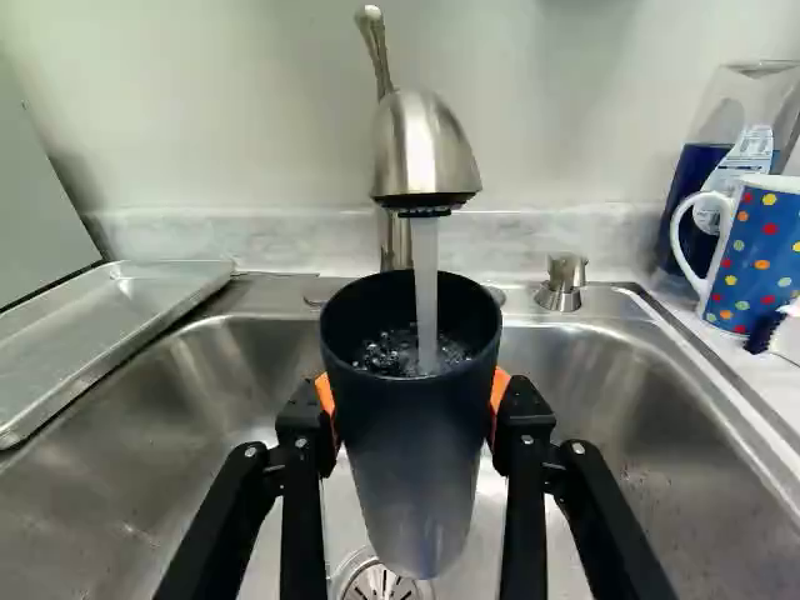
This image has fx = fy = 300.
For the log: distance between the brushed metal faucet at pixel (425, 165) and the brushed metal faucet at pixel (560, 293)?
29.5 centimeters
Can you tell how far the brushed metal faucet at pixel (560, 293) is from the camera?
35.5 centimeters
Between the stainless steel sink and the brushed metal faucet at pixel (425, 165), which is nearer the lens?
The brushed metal faucet
